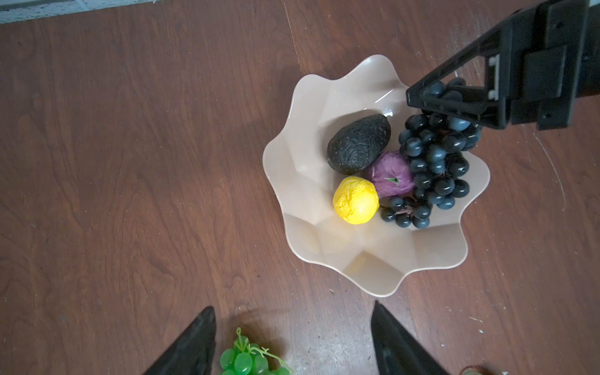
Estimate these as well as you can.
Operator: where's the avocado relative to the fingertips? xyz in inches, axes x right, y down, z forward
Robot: [2.9, -4.1, 5.7]
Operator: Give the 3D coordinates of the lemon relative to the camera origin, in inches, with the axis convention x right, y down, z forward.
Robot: [2.7, 0.2, 9.6]
